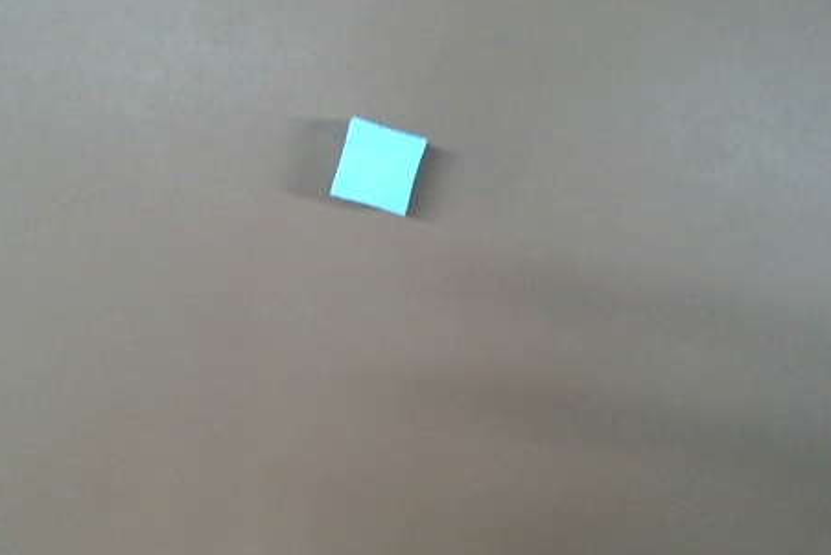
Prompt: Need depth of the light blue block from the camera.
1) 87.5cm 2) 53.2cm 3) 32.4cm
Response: 2

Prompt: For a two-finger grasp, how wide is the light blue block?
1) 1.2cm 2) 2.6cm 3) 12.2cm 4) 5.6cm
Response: 4

